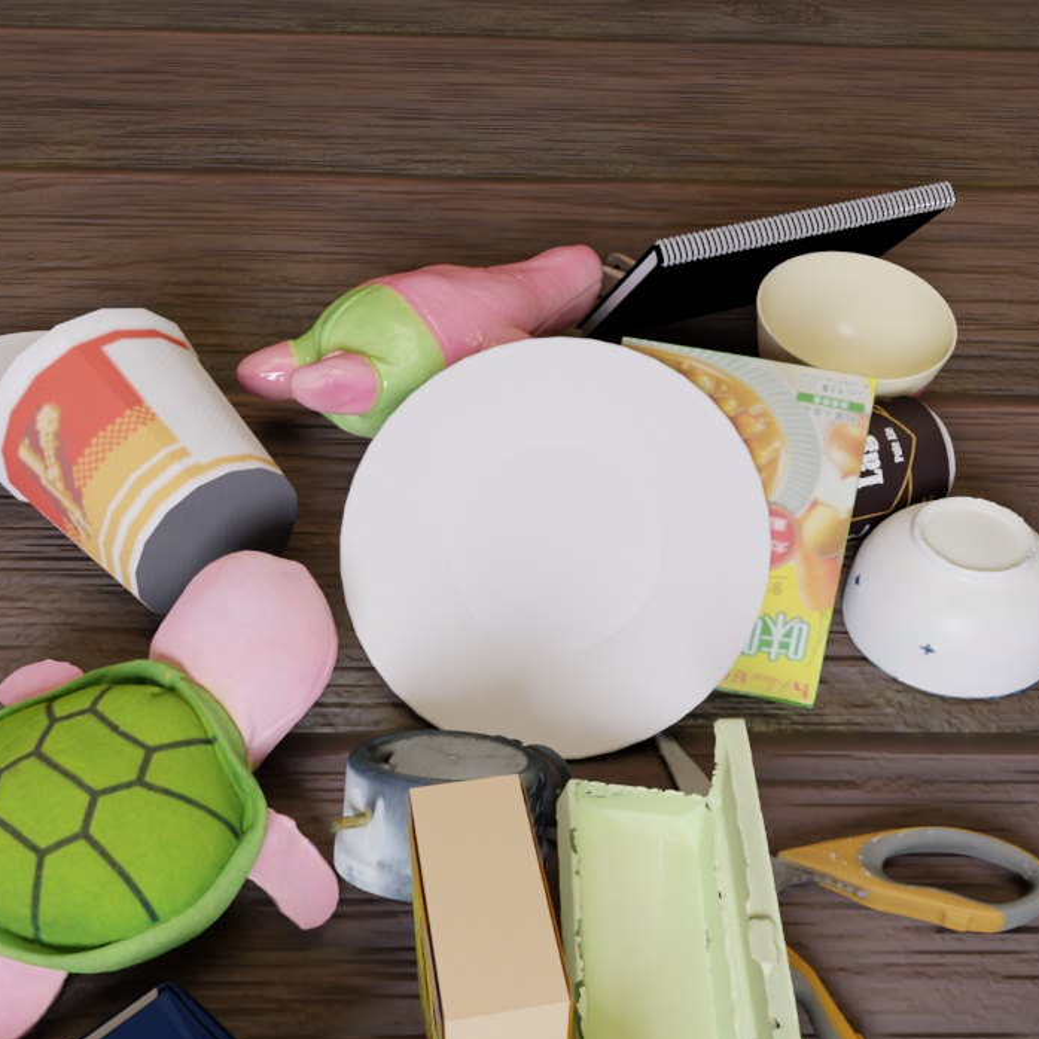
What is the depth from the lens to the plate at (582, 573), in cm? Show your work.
Edge pixels: (338, 549), (771, 549)
True span across the view ≈ 21.1 cm
Span in the image = 771 - 338 = 433 px
Focal length ≈ 1370 px
Distance from the camera = focal length · true span / span in the image = 1370 · 21.1 / 433 = 66.8 cm
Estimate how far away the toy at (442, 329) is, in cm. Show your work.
Edge pixels: (292, 401), (583, 246)
True span across the view ≈ 19.7 cm
Span in the image = √((583 - 292)² + (401 - 246)²) = 330 px
Distance from the camera = focal length · true span / span in the image = 1370 · 19.7 / 330 = 81.8 cm
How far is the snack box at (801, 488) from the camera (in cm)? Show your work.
Edge pixels: (747, 356), (747, 696)
True span across the view ≈ 17.0 cm
Span in the image = 696 - 356 = 340 px
Distance from the camera = focal length · true span / span in the image = 1370 · 17.0 / 340 = 68.5 cm
